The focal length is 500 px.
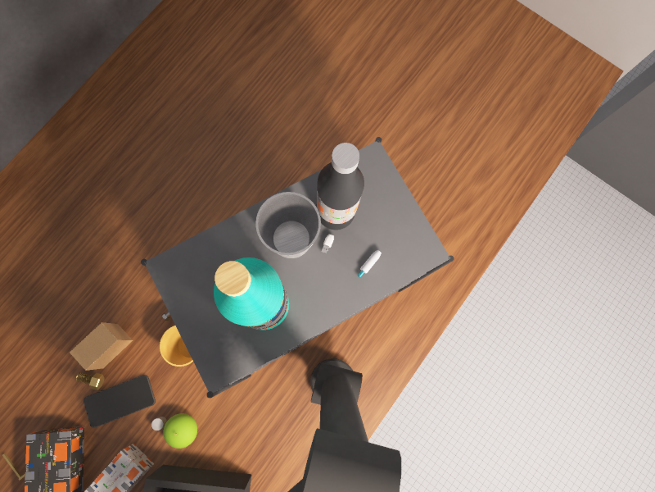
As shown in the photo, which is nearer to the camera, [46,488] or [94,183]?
[46,488]

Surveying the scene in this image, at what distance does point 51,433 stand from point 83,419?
7.6cm

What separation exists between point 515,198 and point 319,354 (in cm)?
62.8

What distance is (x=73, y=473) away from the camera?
1.063 m

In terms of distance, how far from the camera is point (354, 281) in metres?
0.751

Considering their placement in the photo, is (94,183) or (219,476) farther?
(94,183)

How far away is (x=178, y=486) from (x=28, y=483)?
330mm

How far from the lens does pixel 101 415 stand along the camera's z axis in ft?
3.697

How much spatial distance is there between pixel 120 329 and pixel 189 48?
738 mm

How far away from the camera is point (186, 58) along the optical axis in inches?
51.59

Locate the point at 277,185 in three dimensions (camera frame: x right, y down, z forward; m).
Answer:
(-0.126, -0.151, 1.252)

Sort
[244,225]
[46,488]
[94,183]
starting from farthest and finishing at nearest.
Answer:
[94,183] > [46,488] > [244,225]

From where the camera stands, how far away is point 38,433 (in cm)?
106.7

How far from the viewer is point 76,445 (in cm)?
108.6

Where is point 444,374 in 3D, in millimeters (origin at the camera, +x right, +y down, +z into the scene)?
(442, 486, 1893)

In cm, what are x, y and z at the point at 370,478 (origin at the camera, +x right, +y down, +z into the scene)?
(4.0, 21.5, 46.3)

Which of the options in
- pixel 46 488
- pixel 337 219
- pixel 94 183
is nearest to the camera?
pixel 337 219

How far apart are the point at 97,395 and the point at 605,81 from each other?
150.1 centimetres

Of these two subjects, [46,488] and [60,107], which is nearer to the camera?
[46,488]

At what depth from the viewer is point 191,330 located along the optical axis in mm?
730

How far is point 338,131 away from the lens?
128.5 cm

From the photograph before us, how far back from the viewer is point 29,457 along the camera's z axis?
105.4 centimetres

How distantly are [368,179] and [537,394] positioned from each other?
58.44 inches
